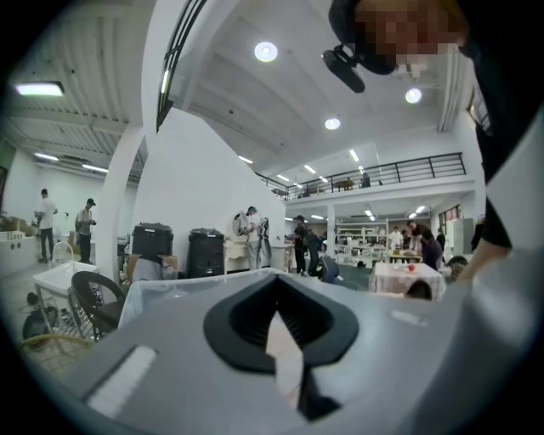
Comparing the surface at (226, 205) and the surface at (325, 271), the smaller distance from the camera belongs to the surface at (325, 271).
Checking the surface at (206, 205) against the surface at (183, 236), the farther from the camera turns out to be the surface at (206, 205).
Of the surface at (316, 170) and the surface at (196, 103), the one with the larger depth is the surface at (316, 170).
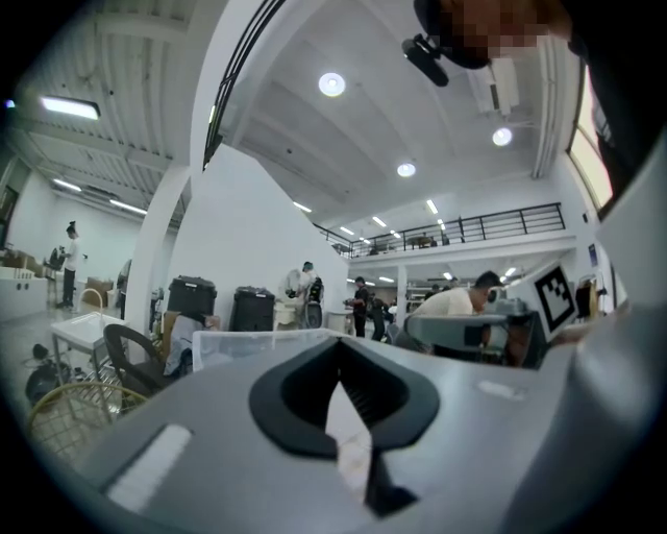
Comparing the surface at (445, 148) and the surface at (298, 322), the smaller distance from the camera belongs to the surface at (298, 322).
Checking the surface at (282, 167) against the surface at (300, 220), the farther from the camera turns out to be the surface at (282, 167).
